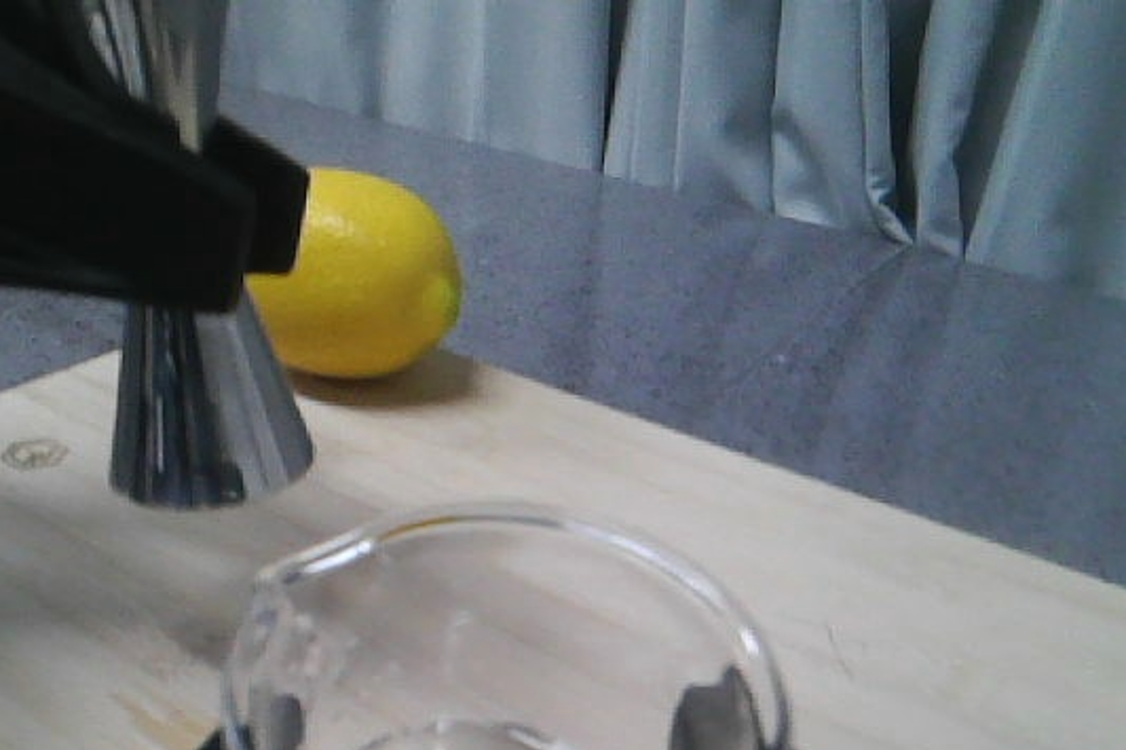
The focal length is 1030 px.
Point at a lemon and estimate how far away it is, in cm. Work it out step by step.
Position in the image: (370, 296)
Endpoints: (308, 370), (414, 194)
Apparent size = sqrt((414 - 308)^2 + (370 - 194)^2) = 205 px
True size ≈ 6.3 cm
Distance from the camera = focal length * true size / apparent size = 1030 * 6.3 / 205 = 31.7 cm
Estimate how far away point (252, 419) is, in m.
0.215
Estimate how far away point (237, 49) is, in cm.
82.5
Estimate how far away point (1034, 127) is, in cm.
52.3
